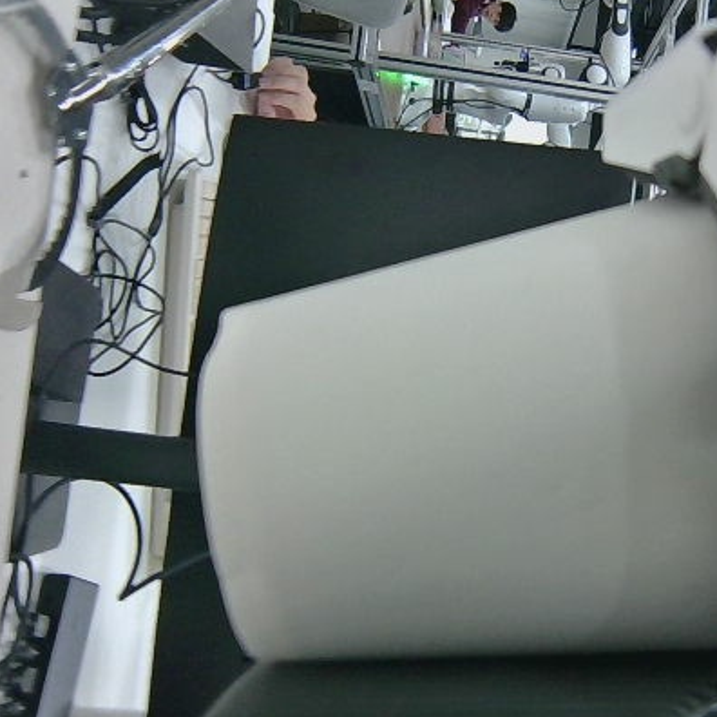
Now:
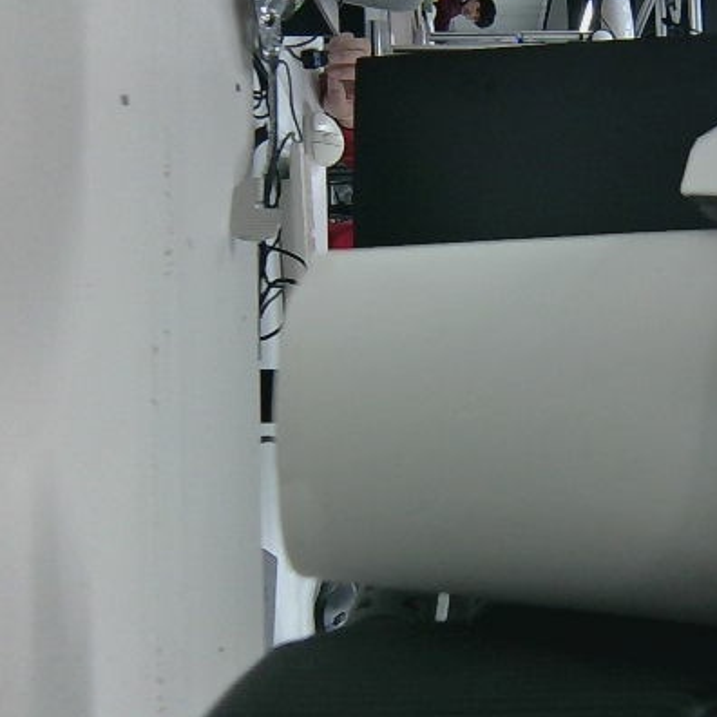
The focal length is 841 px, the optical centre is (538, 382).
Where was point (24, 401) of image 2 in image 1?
out of view
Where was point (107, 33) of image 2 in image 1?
out of view
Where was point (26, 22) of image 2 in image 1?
out of view
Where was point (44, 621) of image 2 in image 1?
out of view
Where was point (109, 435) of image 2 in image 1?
out of view
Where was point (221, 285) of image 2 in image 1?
out of view
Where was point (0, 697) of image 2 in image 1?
out of view
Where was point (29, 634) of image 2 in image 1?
out of view
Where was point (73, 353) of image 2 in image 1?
out of view
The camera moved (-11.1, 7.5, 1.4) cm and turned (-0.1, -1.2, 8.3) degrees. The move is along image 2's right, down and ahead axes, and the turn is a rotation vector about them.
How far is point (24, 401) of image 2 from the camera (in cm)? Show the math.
Match in image 1: out of view, so can't triangulate
Depth ≈ 20.3 cm
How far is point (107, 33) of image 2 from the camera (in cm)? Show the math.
Match in image 1: out of view, so can't triangulate
Depth ≈ 25.7 cm
